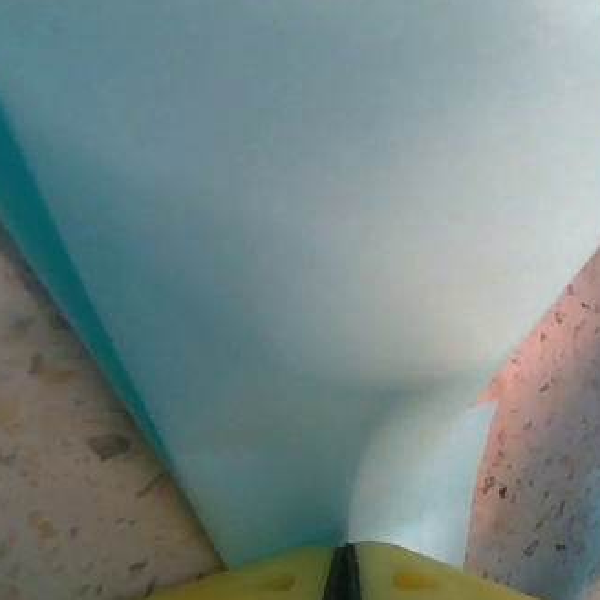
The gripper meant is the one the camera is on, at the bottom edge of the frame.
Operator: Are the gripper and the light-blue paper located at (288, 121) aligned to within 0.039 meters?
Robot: No.
